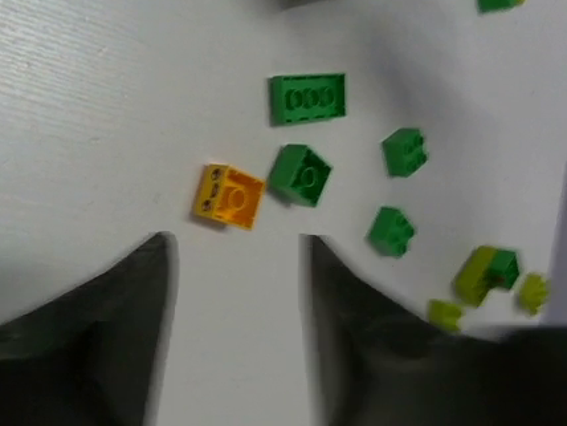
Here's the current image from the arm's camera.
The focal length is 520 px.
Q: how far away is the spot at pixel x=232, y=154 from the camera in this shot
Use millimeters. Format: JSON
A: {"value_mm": 326}
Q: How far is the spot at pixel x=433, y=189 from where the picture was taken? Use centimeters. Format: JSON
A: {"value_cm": 50.1}
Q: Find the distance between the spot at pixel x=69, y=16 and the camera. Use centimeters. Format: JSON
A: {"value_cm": 24.3}
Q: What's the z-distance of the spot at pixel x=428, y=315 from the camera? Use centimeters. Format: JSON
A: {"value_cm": 52.2}
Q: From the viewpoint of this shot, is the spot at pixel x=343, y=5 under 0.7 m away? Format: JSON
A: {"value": true}
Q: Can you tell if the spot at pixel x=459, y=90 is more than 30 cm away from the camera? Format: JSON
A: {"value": true}
